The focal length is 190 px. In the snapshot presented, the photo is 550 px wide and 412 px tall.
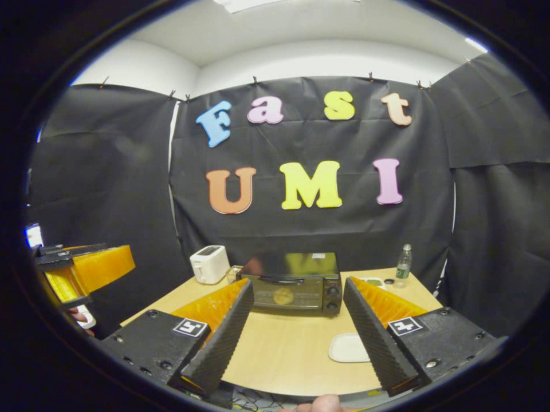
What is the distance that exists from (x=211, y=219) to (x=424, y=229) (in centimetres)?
130.8

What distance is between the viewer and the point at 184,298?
2.045 feet

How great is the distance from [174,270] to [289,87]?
1567 millimetres

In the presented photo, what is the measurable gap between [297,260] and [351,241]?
0.475 metres

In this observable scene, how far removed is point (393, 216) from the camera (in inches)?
35.79

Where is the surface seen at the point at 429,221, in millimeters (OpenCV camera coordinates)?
(919, 103, 802)

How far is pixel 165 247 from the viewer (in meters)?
0.984

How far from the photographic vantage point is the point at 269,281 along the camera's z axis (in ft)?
1.745

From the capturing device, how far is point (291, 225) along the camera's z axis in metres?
1.064

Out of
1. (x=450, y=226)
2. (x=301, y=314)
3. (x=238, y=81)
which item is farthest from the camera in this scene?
(x=238, y=81)

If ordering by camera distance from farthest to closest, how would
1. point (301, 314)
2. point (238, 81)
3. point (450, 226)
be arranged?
point (238, 81) > point (450, 226) > point (301, 314)

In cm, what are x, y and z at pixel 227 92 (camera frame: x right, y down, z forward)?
(-36.3, -90.3, 102.5)

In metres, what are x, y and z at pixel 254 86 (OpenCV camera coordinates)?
(-0.177, -0.946, 1.006)

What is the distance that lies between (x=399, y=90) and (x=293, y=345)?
1736 millimetres

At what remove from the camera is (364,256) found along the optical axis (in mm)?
951

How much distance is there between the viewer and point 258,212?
1.088m

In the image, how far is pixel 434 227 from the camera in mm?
783

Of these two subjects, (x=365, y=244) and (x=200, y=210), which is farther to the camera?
(x=200, y=210)

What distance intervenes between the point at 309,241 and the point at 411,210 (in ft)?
2.168

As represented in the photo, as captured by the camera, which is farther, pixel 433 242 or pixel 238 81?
pixel 238 81

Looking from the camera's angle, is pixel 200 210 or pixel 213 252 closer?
pixel 213 252

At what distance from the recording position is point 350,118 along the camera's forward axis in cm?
95.5

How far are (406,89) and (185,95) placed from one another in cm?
162.2
